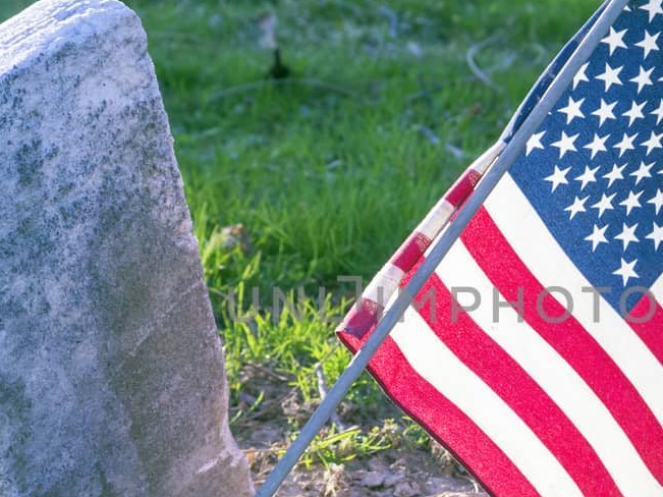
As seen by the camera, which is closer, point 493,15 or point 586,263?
point 586,263

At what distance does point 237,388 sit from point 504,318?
135cm

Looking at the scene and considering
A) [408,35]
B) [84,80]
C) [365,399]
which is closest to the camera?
[84,80]

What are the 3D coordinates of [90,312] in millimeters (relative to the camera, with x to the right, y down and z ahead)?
(-491, 132, 2800)

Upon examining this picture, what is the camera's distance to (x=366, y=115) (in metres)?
5.63

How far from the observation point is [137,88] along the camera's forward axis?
9.21 ft

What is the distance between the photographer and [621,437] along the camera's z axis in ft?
9.98

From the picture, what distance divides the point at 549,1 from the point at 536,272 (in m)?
3.96

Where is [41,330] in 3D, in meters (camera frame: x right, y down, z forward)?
(-0.57, 0.16, 2.71)

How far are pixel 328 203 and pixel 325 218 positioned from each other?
98 millimetres

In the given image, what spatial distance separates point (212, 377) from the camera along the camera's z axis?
10.2 ft

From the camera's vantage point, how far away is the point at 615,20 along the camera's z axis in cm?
285

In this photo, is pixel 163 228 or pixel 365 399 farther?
pixel 365 399

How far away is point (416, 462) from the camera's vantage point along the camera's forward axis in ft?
12.4

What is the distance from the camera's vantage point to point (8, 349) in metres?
2.66

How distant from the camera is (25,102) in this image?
2606mm

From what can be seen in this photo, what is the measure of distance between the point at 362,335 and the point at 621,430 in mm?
692

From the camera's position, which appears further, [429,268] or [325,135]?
[325,135]

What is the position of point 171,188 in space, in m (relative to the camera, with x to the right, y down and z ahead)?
(-0.34, -0.13, 2.92)

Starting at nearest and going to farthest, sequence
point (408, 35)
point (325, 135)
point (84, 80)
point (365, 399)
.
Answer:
point (84, 80)
point (365, 399)
point (325, 135)
point (408, 35)

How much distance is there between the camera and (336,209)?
471 centimetres

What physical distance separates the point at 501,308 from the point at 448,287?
136mm

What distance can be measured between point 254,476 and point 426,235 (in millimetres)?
1144
